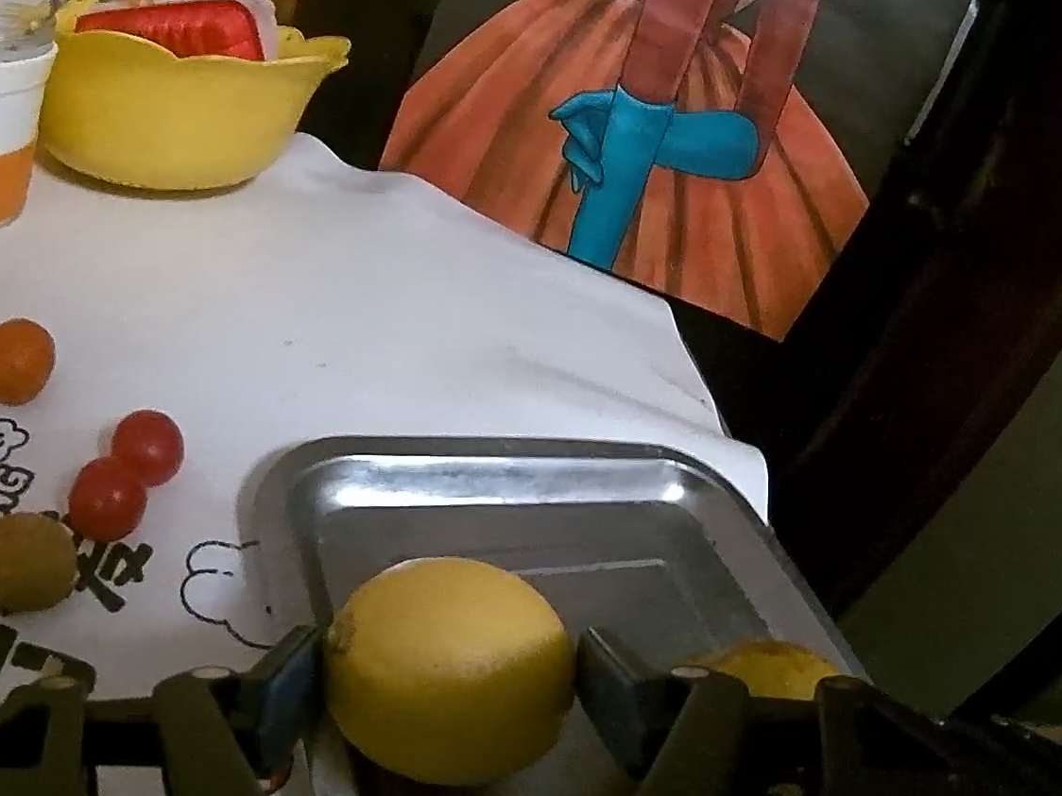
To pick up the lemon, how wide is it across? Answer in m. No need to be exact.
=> 0.05 m
